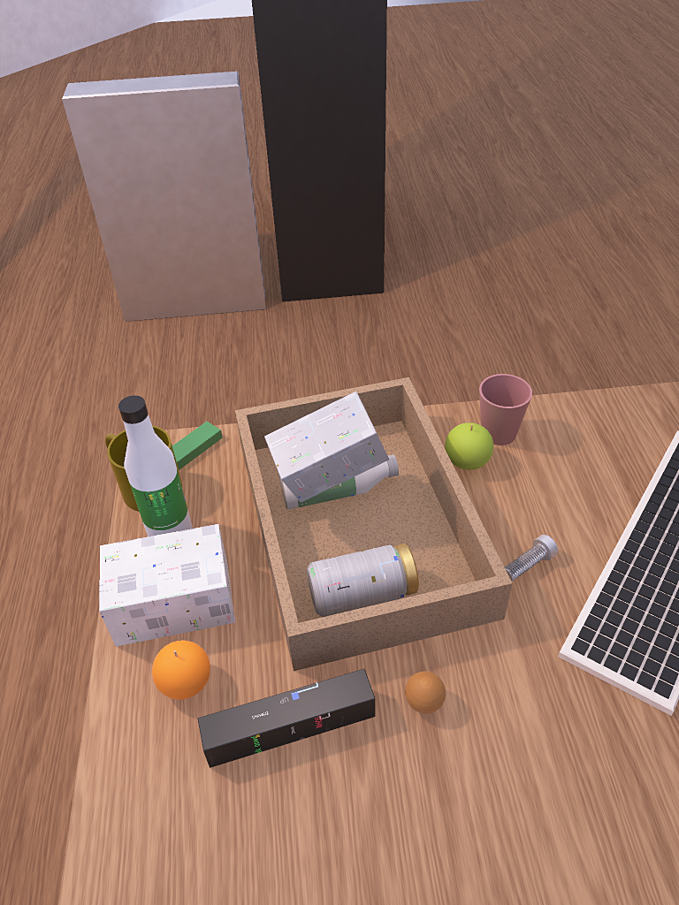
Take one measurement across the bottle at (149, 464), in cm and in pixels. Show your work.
Actual span ≈ 5.7 cm
Edge pixels: (126, 472), (173, 458)
Span in pixels = √((173 − 126)² + (472 − 458)²) = 49 px
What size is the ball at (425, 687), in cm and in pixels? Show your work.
Actual span ≈ 4.4 cm
Edge pixels: (425, 671), (425, 713)
Span in pixels = 713 − 671 = 42 px
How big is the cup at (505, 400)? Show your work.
Actual span ≈ 10.2 cm
Edge pixels: (505, 374), (505, 444)
Span in pixels = 444 − 374 = 70 px
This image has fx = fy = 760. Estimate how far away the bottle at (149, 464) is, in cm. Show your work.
Depth = focal length × actual span / span in pixels = 760 × 5.7 / 49 = 88.4 cm
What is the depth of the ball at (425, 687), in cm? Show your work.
Depth = focal length × actual span / span in pixels = 760 × 4.4 / 42 = 79.6 cm
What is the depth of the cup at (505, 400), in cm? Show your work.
Depth = focal length × actual span / span in pixels = 760 × 10.2 / 70 = 110.7 cm
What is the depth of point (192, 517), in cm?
104.8
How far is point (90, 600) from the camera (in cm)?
170.3
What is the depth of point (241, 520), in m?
1.042
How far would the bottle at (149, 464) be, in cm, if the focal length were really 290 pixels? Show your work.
Depth = focal length × actual span / span in pixels = 290 × 5.7 / 49 = 33.7 cm
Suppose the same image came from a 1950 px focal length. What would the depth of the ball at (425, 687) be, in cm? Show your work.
Depth = focal length × actual span / span in pixels = 1950 × 4.4 / 42 = 204.3 cm
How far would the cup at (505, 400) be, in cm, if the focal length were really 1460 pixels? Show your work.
Depth = focal length × actual span / span in pixels = 1460 × 10.2 / 70 = 212.7 cm
